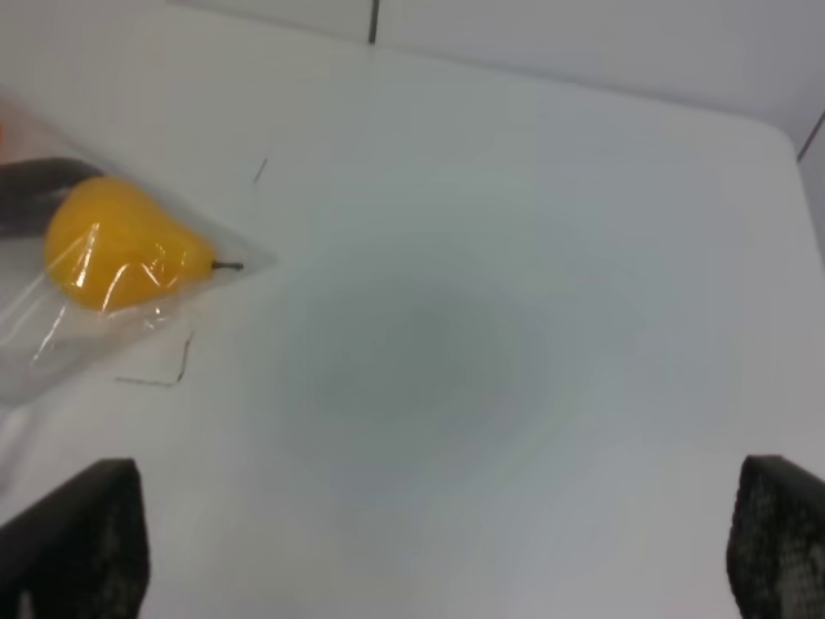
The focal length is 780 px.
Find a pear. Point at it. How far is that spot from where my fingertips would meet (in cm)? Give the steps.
Where the fingertips would meet: at (431, 506), depth ≈ 12.0 cm
Pear: at (108, 246), depth ≈ 46.9 cm
Ahead = object depth - fingertip depth = 46.9 - 12.0 = 34.9 cm
Right of the fingertips ≈ -18.4 cm
Down from the fingertips ≈ -6.8 cm
Distance = √(ahead² + right² + down²) = √(34.9² + (-18.4)² + (-6.8)²) = 40.0 cm
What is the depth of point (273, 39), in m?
0.68
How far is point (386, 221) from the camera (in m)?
0.56
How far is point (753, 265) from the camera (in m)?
0.58
